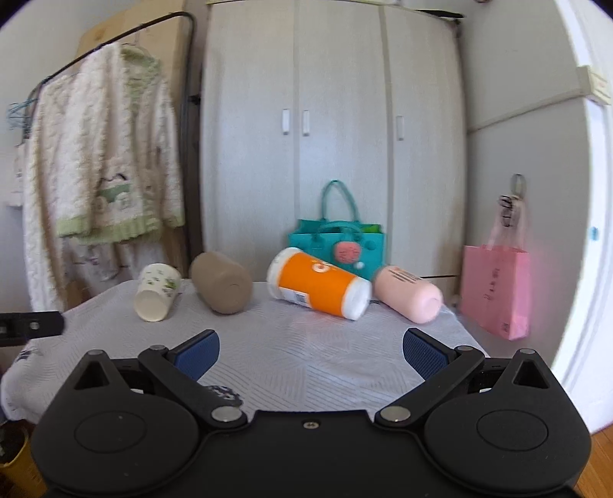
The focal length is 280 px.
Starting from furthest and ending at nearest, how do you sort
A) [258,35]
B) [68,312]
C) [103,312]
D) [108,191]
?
[258,35] > [108,191] > [103,312] > [68,312]

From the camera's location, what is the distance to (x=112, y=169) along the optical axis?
616mm

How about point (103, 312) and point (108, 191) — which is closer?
point (103, 312)

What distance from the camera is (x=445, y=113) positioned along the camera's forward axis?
3.095 ft

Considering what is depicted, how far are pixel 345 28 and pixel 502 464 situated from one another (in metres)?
1.256

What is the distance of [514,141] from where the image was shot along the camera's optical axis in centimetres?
69.6

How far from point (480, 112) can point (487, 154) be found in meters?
0.188

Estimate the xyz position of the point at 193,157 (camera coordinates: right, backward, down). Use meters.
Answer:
(-0.529, -1.162, -0.502)

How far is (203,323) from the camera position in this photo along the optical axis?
1.212 ft

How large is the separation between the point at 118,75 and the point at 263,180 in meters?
0.635

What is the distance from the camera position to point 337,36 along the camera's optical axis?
0.831 metres

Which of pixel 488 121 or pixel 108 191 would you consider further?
pixel 488 121

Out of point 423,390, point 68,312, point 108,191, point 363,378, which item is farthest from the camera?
point 108,191

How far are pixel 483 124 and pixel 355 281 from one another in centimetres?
98.2

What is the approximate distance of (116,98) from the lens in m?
0.569

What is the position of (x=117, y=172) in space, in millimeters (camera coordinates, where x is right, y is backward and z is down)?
(-532, -632, -263)

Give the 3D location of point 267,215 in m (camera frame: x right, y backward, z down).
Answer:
(-0.150, -1.010, -0.187)

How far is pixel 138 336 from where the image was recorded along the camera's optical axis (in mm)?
320

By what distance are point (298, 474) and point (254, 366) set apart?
25.6 cm

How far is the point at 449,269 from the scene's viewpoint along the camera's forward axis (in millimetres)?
1129

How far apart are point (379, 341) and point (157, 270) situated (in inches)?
13.28

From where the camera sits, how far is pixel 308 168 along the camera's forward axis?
976mm
